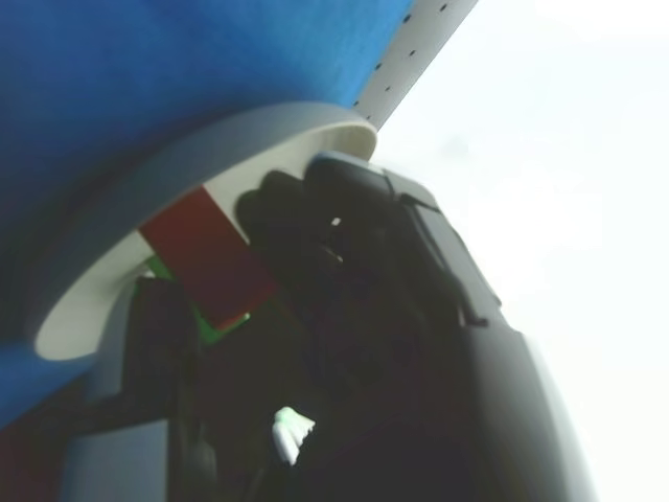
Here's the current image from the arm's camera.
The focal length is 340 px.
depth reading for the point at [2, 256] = 10 centimeters.
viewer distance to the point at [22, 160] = 8 centimeters.
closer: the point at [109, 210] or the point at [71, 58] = The point at [71, 58].
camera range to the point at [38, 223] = 10 centimeters.
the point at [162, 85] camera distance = 9 centimeters.
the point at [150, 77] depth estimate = 9 centimeters.
